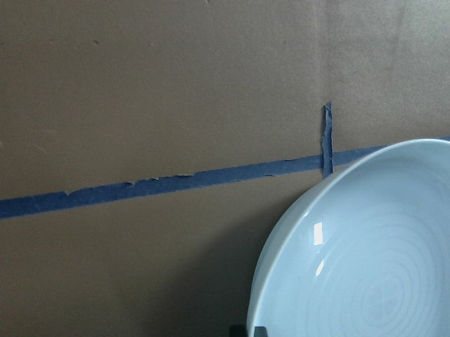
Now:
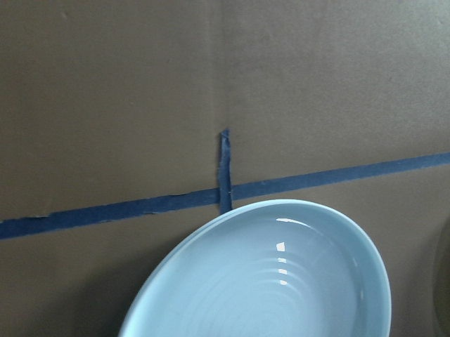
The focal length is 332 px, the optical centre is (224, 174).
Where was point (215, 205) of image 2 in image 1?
[319, 169]
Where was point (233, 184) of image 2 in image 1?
[334, 151]
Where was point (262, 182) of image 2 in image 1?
[356, 150]
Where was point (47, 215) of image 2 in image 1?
[192, 174]
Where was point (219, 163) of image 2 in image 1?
[323, 132]
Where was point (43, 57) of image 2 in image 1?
[191, 37]
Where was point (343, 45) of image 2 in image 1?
[420, 30]
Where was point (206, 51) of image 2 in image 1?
[314, 34]
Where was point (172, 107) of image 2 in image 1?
[288, 82]
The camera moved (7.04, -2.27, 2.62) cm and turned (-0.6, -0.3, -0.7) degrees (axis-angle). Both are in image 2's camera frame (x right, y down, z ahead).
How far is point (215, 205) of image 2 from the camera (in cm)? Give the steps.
Match in image 1: (319, 169)
Lens distortion: small
Without the rotation = (319, 169) rotated by (0.6, 0.3, 0.7) degrees = (321, 167)
Shift in x = 321 - 215 = 106 px
Pixels from centre = 321 - 224 = 97 px
Depth = (focal length * move right - pixels from centre * move ahead) / shift = (332 * 7.04 - 97 * 2.62) / 106 = (2337.28 - 254.14) / 106 = 2083.14 / 106 = 19.7 cm
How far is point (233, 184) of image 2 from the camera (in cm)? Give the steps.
Match in image 1: (334, 151)
Lens distortion: small
Without the rotation = (334, 151) rotated by (0.6, 0.3, 0.7) degrees = (336, 149)
Shift in x = 336 - 233 = 103 px
Pixels from centre = 336 - 224 = 112 px
Depth = (focal length * move right - pixels from centre * move ahead) / shift = (332 * 7.04 - 112 * 2.62) / 103 = (2337.28 - 293.44) / 103 = 2043.84 / 103 = 19.8 cm
